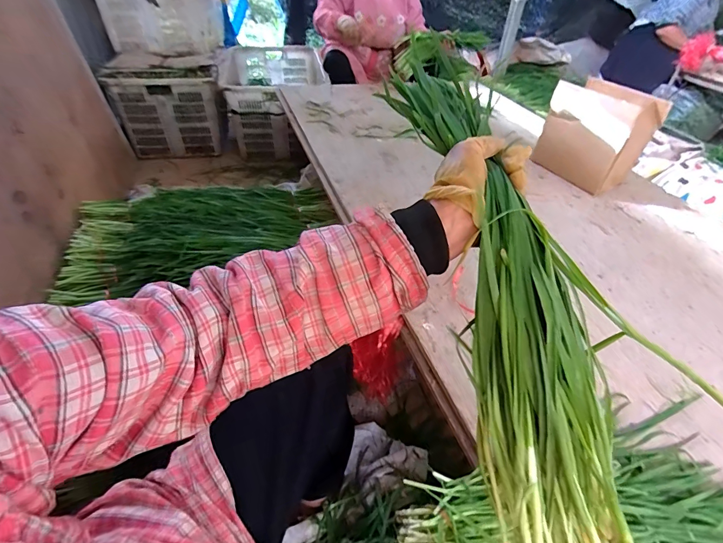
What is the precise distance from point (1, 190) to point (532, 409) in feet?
3.465

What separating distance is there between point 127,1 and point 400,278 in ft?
6.038

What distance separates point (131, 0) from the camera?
4.788 ft

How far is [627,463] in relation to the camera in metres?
0.463

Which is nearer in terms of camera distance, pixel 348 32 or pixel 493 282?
pixel 493 282

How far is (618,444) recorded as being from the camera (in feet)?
1.587

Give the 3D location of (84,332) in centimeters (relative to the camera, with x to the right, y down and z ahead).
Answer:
(-15.9, 3.5, 21.6)

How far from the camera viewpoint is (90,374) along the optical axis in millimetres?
212

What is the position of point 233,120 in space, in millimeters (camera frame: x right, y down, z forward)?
(-544, -643, 1597)

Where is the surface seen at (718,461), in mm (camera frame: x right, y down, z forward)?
(456, 243, 480)

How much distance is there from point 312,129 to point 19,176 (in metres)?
0.750

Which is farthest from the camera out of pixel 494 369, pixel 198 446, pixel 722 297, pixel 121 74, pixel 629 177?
pixel 121 74

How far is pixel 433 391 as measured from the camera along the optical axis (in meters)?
0.558

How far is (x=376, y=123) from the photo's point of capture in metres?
1.233

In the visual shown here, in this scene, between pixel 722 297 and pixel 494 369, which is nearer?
pixel 494 369

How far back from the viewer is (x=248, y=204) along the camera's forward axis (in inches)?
42.35

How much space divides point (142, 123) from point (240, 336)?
1.700 m

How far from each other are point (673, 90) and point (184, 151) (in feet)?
8.304

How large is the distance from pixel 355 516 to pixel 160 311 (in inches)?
21.01

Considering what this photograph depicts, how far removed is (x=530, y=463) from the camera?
255 mm

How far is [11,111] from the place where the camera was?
0.843 metres

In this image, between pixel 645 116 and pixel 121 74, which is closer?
pixel 645 116

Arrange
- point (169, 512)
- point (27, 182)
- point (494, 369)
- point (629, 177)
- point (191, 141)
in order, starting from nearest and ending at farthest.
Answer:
1. point (494, 369)
2. point (169, 512)
3. point (27, 182)
4. point (629, 177)
5. point (191, 141)
